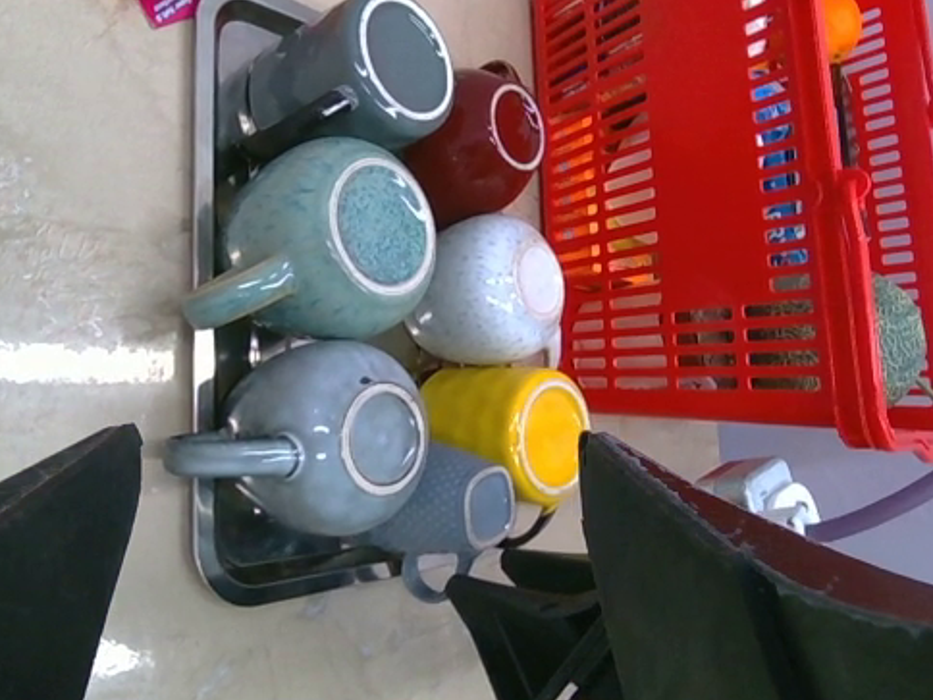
Which way, right or left, would the handle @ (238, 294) travel in the picture if someone kicked it straight away from the glazed yellow mug?
[A] right
[B] left
B
Hit the handle sideways toward the nearest side edge of the frame. Which way is that, left or right?
[A] left
[B] right
A
If the gripper shifted slightly left, as seen from its camera, would its distance to the glazed yellow mug become smaller or larger?
[A] smaller
[B] larger
B
